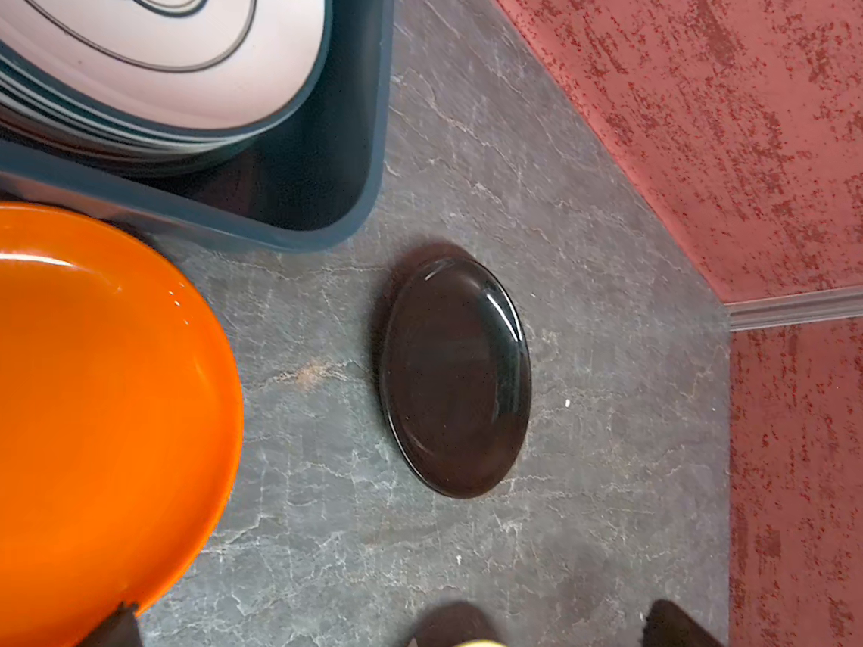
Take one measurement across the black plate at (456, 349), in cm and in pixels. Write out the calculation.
Real span ≈ 14.8 cm
Edge pixels: (454, 256), (454, 496)
Span in pixels = 496 - 256 = 240 px
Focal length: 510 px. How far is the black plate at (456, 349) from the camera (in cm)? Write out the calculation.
Depth = focal length × real span / span in pixels = 510 × 14.8 / 240 = 31.4 cm
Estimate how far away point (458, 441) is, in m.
0.338
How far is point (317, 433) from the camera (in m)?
0.279
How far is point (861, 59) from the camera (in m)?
0.449
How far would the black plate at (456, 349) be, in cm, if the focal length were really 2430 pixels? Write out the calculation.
Depth = focal length × real span / span in pixels = 2430 × 14.8 / 240 = 149.8 cm
